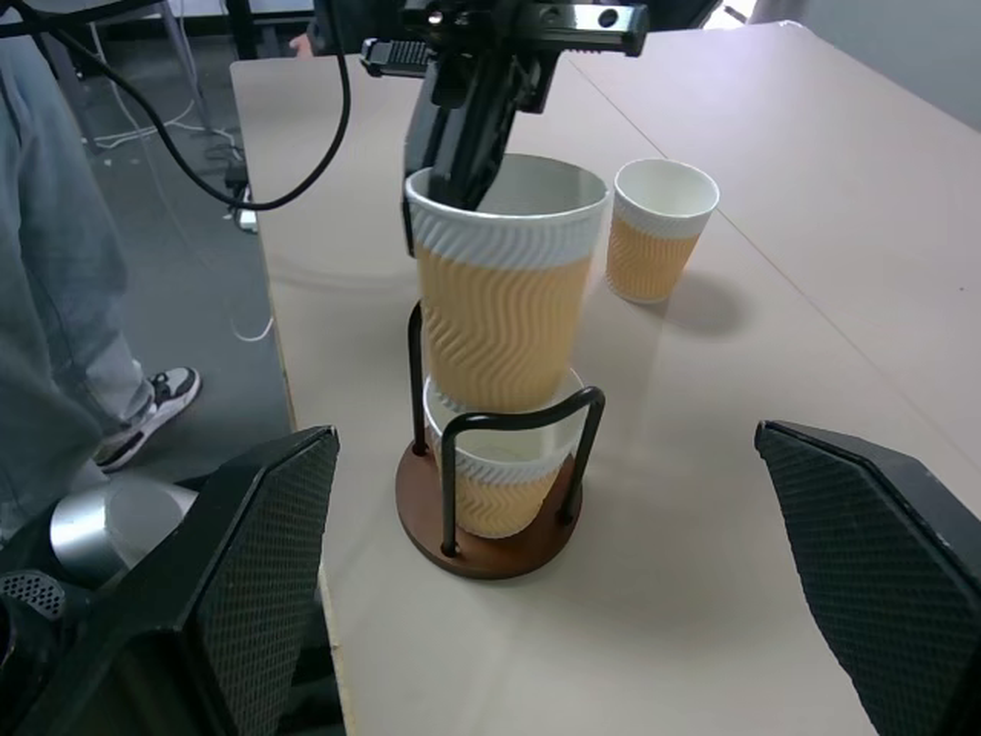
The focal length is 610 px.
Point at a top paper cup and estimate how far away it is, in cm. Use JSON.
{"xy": [501, 267], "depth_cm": 19.7}
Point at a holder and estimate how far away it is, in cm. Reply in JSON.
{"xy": [423, 494], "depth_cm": 33.3}
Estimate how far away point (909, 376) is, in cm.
43.2
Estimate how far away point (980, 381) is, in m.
0.435
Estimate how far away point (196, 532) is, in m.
0.067
